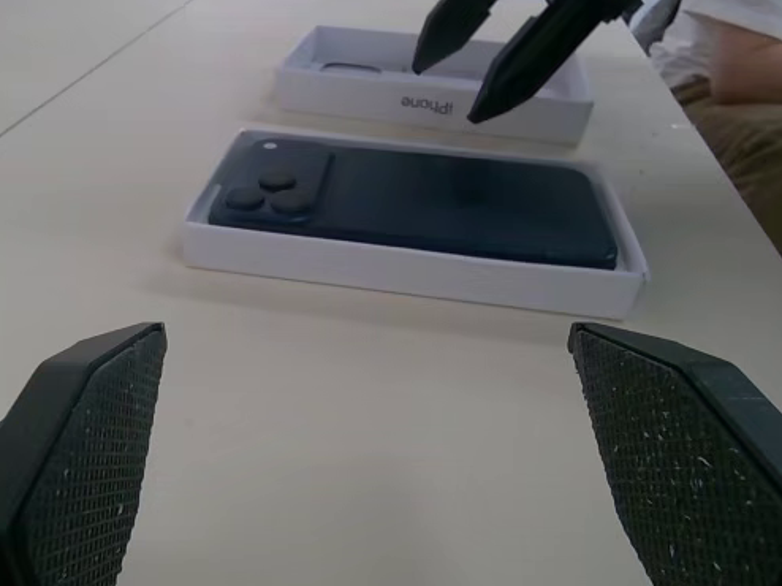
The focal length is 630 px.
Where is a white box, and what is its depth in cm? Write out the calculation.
Position in the image: (371, 87)
Edges: (282, 64), (592, 100)
Size in the image = sqrt((592 - 282)^2 + (100 - 64)^2) = 312 px
Physical size: about 18.6 cm
Distance from the camera = focal length * physical size / size in the image = 630 * 18.6 / 312 = 37.6 cm
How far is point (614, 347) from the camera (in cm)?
8.9
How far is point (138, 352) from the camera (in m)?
0.090
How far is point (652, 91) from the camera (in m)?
0.435
